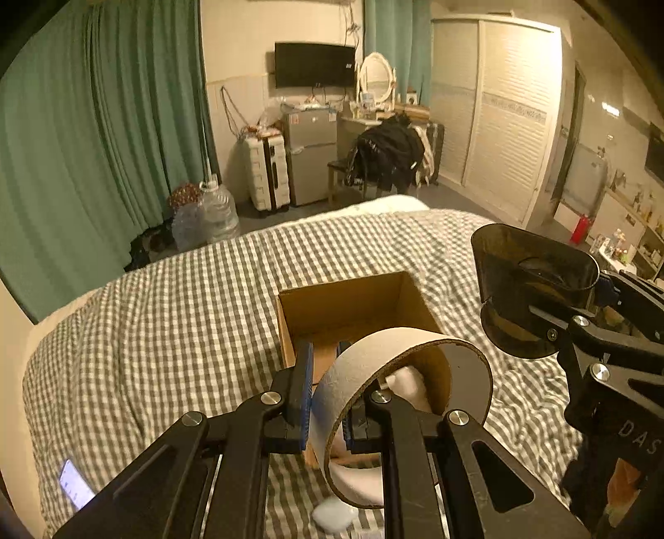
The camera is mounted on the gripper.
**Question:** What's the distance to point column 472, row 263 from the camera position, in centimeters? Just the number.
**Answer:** 49.8

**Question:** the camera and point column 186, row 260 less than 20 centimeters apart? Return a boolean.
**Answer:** False

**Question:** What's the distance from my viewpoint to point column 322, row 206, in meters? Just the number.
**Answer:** 2.038

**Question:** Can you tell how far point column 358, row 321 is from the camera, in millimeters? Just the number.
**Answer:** 401

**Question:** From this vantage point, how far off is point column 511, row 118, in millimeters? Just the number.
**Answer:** 1383

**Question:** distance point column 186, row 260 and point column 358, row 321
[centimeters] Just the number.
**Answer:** 38.5

